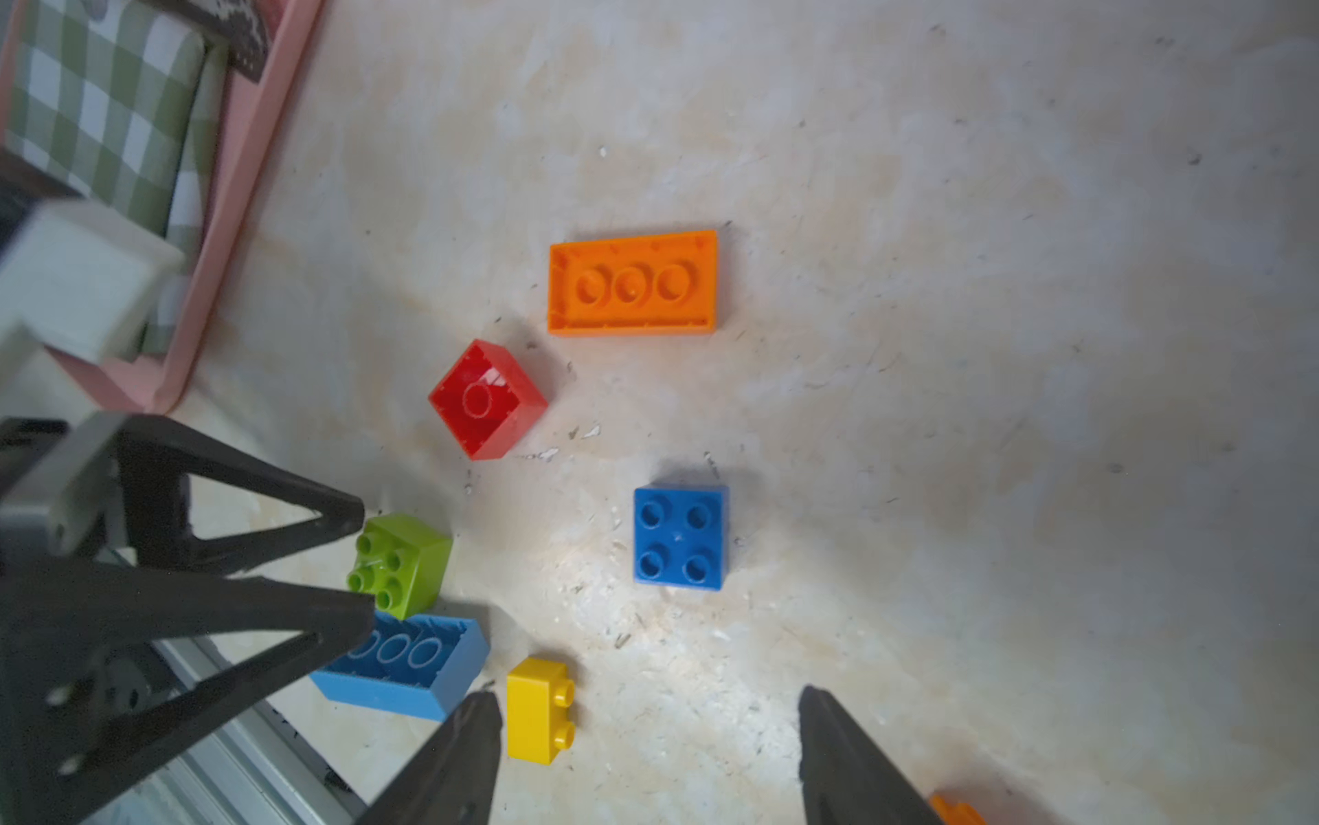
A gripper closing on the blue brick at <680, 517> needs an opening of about 3.2 cm.
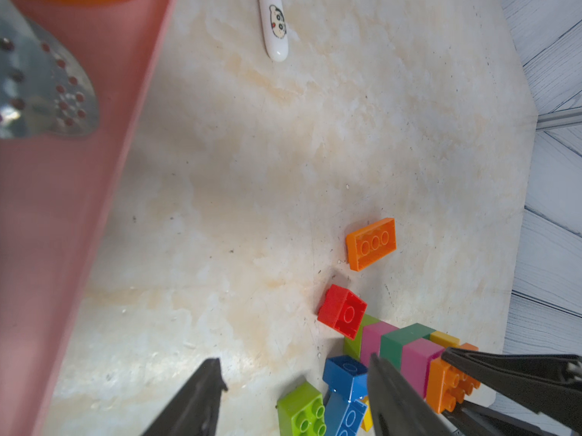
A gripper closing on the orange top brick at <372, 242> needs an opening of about 3.4 cm.
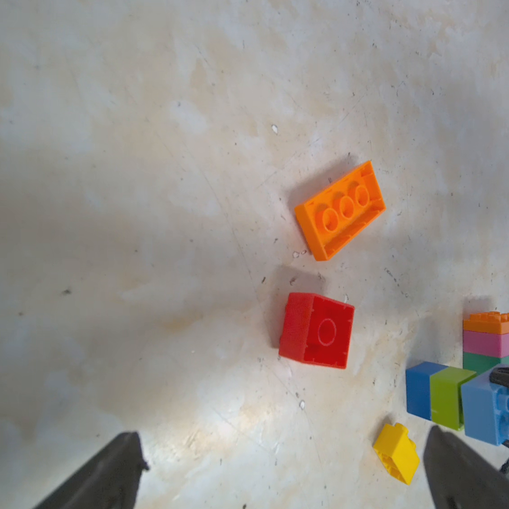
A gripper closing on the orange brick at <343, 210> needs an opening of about 3.2 cm.
